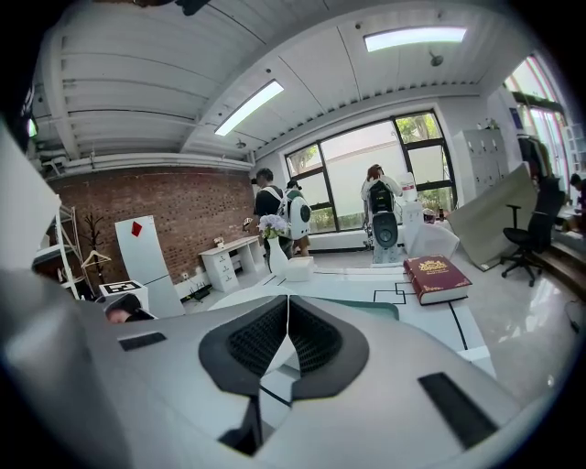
the spot at (x=353, y=280) camera depth: 0.51 m
measured depth of the spot at (x=363, y=286): 0.45 m
the spot at (x=265, y=136) camera range: 2.90 m
closer one (the spot at (x=237, y=250), the spot at (x=383, y=204)): the spot at (x=383, y=204)
